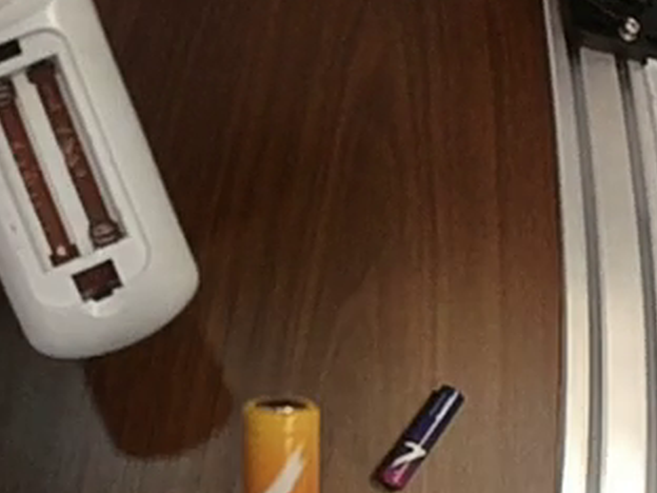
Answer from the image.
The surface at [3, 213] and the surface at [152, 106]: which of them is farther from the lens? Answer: The surface at [152, 106]
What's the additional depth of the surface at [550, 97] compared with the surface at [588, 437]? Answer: 2.7 inches
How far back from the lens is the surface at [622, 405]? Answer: 10.9 inches
